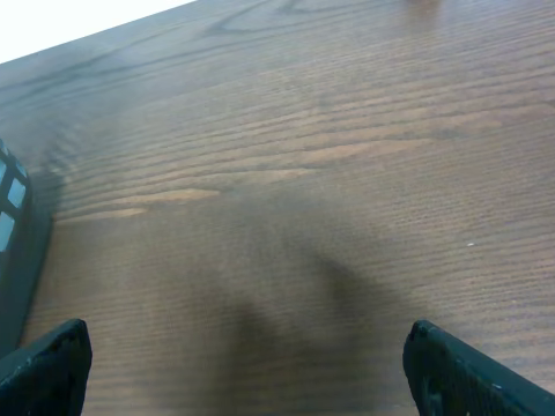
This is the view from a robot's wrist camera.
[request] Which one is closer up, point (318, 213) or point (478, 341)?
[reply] point (478, 341)
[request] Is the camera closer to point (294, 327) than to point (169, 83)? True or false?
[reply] true
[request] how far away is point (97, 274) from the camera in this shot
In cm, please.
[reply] approximately 25.7 centimeters
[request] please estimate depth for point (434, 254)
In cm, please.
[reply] approximately 22.5 centimeters
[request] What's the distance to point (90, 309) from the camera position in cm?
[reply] approximately 24.2 centimeters
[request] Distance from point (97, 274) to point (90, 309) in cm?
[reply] approximately 2.6 centimeters
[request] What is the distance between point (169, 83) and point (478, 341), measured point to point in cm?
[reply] approximately 34.2 centimeters
